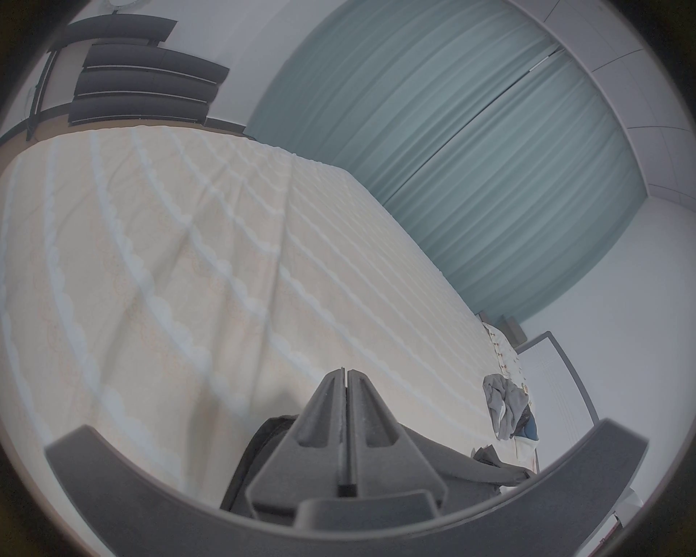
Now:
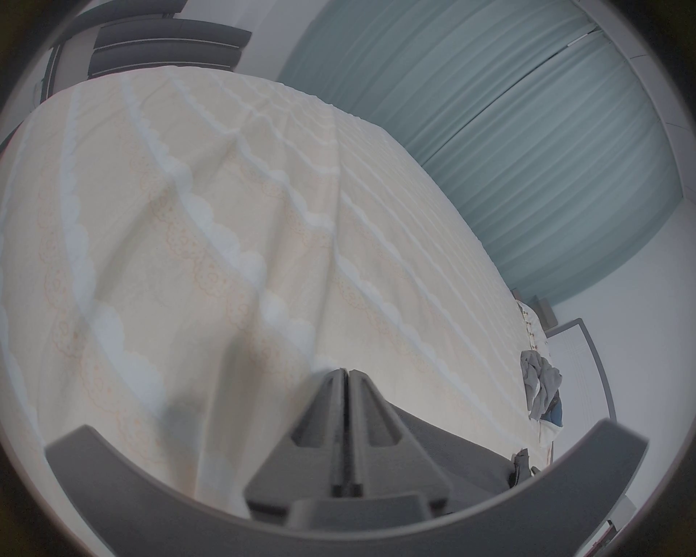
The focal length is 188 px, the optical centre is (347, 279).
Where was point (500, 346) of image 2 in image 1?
[453, 380]
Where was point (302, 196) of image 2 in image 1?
[243, 282]
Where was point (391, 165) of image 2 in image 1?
[344, 216]
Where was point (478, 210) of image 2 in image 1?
[439, 241]
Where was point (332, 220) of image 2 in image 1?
[267, 303]
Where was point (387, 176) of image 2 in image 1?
[336, 233]
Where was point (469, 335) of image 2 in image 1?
[410, 380]
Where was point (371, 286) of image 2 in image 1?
[301, 356]
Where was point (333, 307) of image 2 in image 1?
[265, 379]
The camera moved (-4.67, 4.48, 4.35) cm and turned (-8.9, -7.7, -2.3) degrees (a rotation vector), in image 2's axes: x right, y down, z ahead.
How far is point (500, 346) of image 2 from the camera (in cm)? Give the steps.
In image 1: (453, 380)
Lens distortion: too large to triangulate
Estimated depth ≈ 34.2 cm
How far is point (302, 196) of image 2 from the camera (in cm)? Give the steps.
In image 1: (243, 282)
Lens distortion: too large to triangulate
Estimated depth ≈ 16.2 cm
